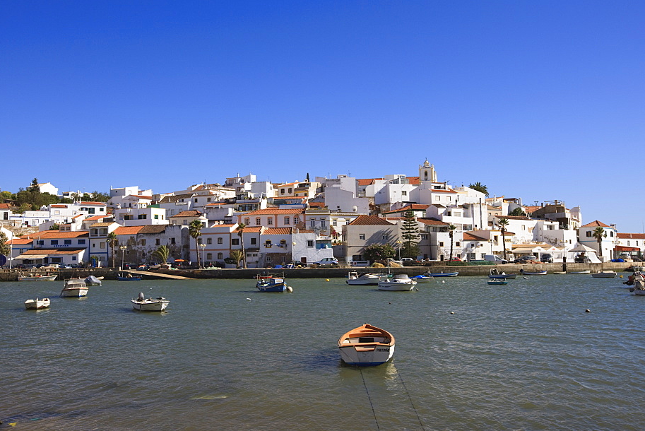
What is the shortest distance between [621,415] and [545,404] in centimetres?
186

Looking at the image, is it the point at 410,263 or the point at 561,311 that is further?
the point at 410,263

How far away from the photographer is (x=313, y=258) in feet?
236

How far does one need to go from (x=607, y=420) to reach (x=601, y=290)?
39252 millimetres

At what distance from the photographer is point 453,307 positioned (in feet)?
118

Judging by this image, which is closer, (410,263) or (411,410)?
(411,410)

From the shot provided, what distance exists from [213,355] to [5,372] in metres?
7.45

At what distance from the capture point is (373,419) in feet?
45.4

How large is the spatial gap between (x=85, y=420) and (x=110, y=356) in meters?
7.67

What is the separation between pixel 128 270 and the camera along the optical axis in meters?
69.8

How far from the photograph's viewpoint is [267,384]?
16783 millimetres

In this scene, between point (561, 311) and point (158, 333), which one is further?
point (561, 311)

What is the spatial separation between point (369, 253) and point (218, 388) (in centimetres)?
5751

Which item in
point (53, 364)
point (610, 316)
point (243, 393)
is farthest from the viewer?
point (610, 316)

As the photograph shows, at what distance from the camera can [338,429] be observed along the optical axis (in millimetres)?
13160

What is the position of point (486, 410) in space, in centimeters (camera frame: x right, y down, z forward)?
(448, 533, 1442)

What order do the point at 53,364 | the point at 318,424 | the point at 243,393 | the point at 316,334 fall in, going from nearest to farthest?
the point at 318,424 → the point at 243,393 → the point at 53,364 → the point at 316,334

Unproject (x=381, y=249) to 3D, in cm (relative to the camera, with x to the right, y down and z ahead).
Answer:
(817, 465, 7235)

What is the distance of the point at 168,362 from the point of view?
20.1 m

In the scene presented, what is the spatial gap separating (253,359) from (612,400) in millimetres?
12107

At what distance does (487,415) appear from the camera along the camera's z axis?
1405 cm

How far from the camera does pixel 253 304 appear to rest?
3908 centimetres

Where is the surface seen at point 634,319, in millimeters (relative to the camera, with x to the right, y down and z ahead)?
(17897, 5983, 30346)
